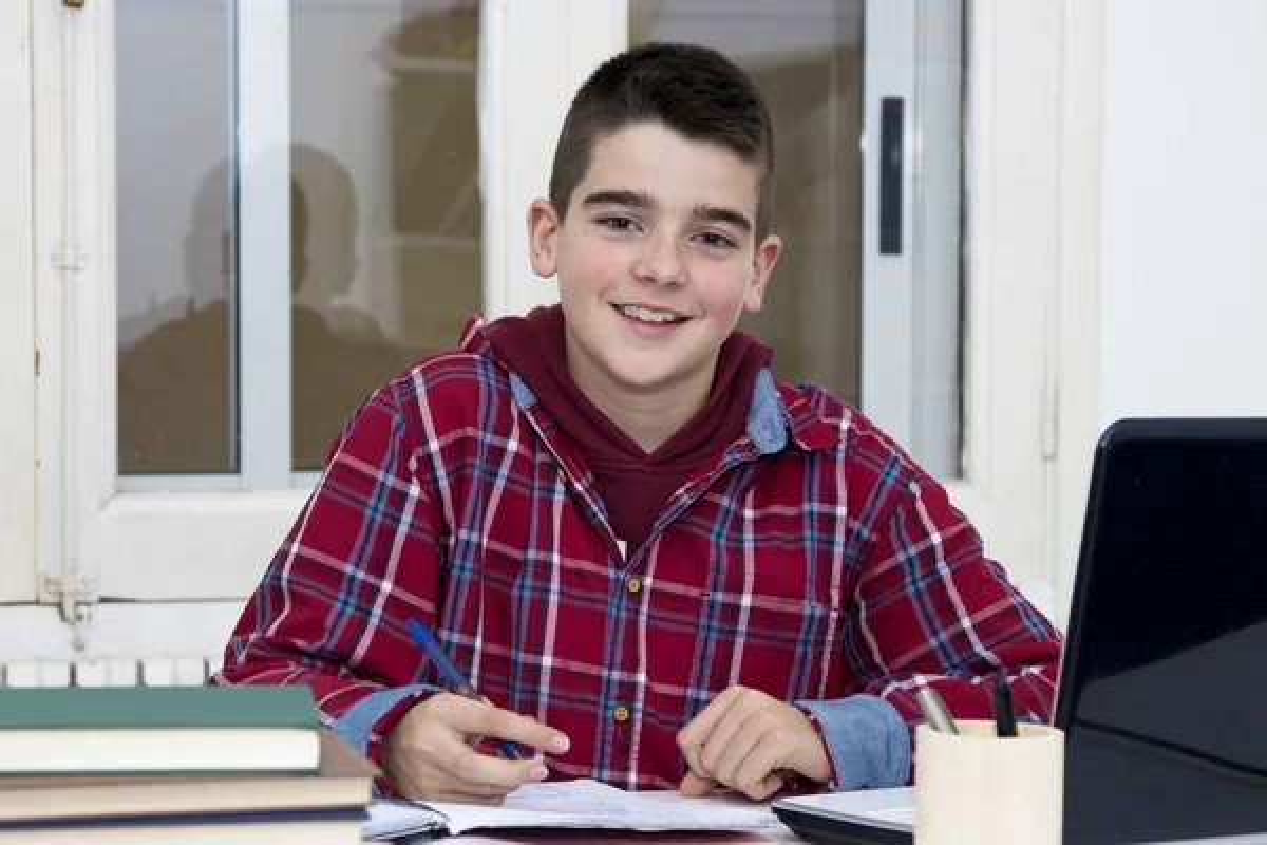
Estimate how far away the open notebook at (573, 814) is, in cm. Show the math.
Edges: (368, 816), (770, 806)
Real span: about 21.0 cm
Span in the image = sqrt((770 - 368)^2 + (816 - 806)^2) = 402 px
Focal length: about 3600 px
Depth = focal length * real span / span in the image = 3600 * 21.0 / 402 = 188.1 cm
